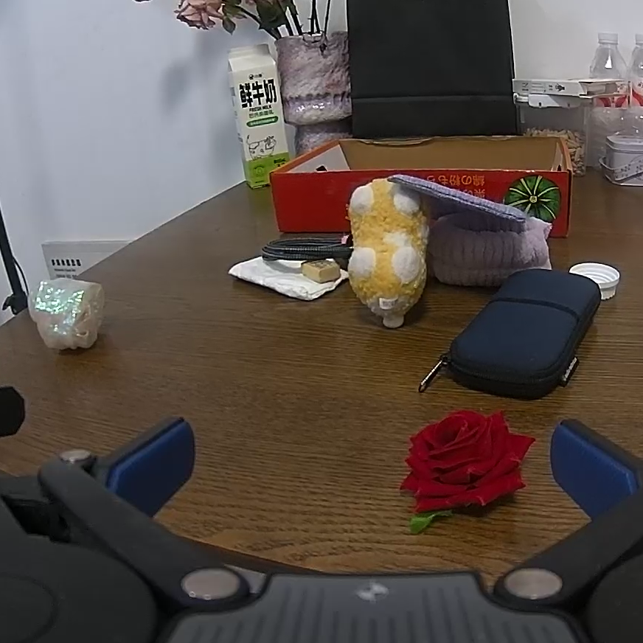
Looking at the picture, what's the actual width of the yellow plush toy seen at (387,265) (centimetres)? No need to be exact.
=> Around 5 cm.
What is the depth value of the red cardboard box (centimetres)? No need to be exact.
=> Around 61 cm.
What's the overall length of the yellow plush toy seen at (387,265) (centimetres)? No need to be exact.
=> Around 11 cm.
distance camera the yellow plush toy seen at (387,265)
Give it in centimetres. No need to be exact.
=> Around 37 cm.
